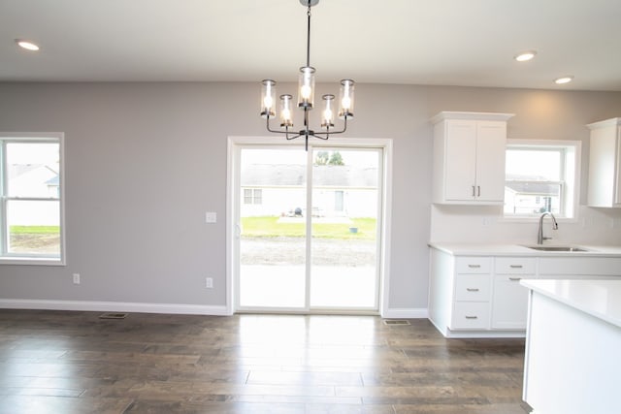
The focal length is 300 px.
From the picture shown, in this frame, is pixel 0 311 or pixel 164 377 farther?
pixel 0 311

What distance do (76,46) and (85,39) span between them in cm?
21

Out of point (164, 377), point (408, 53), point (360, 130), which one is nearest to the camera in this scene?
point (164, 377)

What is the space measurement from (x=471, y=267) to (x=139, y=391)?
3.02m

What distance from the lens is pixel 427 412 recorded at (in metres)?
1.96

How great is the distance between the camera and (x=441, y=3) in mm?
2016

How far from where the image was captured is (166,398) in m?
2.05

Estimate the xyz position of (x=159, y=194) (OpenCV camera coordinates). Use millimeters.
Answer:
(-1779, -149, 3508)

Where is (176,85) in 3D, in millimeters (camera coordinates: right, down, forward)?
(-1559, -1407, 3451)

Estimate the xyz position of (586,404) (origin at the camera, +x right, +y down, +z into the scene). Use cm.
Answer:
(141, 101, 151)

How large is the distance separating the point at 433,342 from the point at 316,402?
1449 millimetres

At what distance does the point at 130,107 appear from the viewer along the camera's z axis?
137 inches

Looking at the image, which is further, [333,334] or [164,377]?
[333,334]

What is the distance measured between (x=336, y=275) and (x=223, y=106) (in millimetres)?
2430

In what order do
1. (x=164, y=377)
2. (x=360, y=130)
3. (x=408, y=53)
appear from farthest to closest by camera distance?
(x=360, y=130)
(x=408, y=53)
(x=164, y=377)

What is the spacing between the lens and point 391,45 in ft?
8.39

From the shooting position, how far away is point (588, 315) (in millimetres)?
1525

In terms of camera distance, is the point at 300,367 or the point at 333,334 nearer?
the point at 300,367

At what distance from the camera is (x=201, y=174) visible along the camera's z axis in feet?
11.5

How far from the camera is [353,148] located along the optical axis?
3.56 metres

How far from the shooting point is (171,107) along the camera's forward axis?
346 centimetres

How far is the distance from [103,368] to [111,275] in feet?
4.76

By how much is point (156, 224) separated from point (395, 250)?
9.30ft
